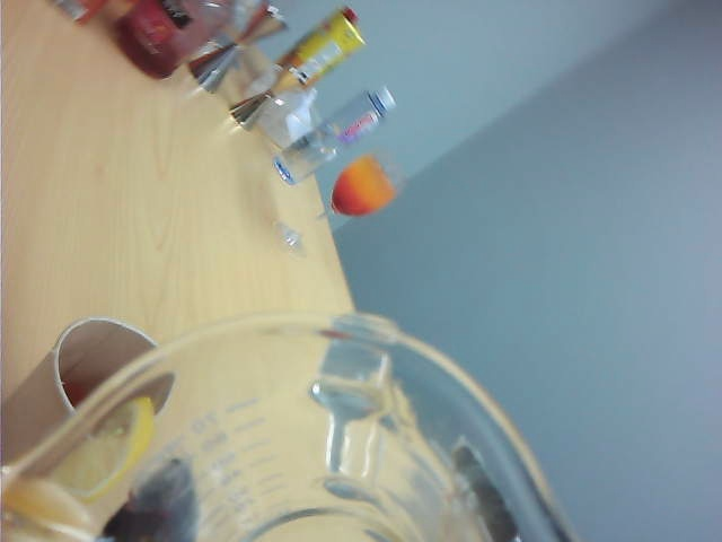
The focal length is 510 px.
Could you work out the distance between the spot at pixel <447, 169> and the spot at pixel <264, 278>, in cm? Around 195.5 centimeters
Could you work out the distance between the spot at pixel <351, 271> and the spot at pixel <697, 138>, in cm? Around 150.9 centimeters
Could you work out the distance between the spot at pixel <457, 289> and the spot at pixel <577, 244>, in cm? Around 47.8 centimeters
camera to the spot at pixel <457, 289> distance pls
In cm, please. Around 207.2 centimeters
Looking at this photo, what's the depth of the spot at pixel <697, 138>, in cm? Around 180.9 centimeters
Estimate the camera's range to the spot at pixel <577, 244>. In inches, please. Around 73.5 inches
